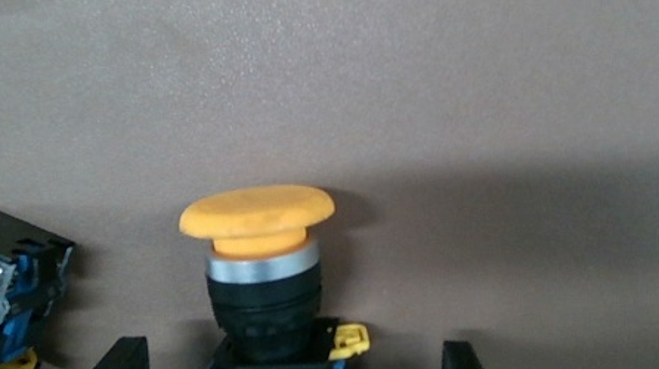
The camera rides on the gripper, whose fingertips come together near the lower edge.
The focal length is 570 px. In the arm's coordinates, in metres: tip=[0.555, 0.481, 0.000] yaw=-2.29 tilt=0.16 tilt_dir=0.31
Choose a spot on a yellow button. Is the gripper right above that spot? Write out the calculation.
Yellow button: at (259, 298)
Spot straight below the gripper: (300, 359)
Offset right in the picture ≈ -0.005 m
Offset up in the picture ≈ 0.025 m
Picture right, in the arm's axes = (cos(yaw), sin(yaw)) = (cos(-2.29), sin(-2.29)) = (-0.659, -0.752)
Picture up, in the arm's axes = (-sin(yaw), cos(yaw)) = (0.752, -0.659)
Move = offset right × picture right + offset up × picture up = -0.005 × (-0.659, -0.752) + 0.025 × (0.752, -0.659) = (0.022, -0.013) m
New position = tip + move = (0.555, 0.481) + (0.022, -0.013) = (0.577, 0.468) m
Length of the move = √(0.022² + (-0.013)²) = 0.026 m
Lined up (within 0.02 m)? 0.026 ≥ 0.02, so no
